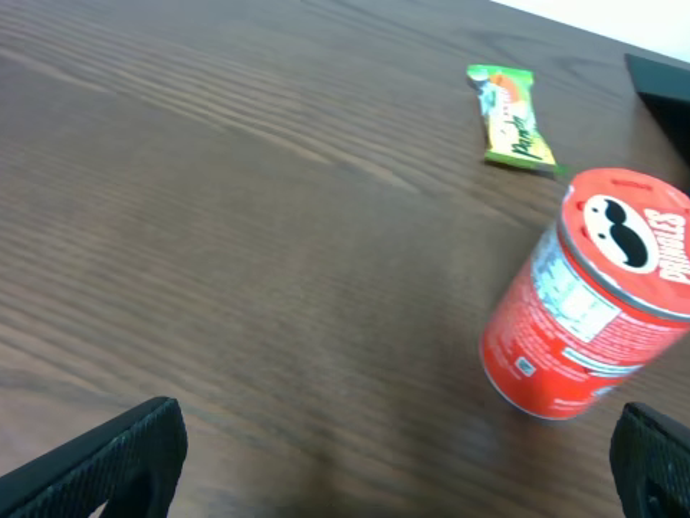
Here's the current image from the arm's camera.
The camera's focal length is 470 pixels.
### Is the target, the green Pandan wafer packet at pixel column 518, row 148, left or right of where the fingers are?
right

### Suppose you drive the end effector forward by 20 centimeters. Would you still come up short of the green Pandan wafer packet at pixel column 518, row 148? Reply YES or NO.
YES.

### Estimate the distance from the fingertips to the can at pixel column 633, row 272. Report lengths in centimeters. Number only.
11.0

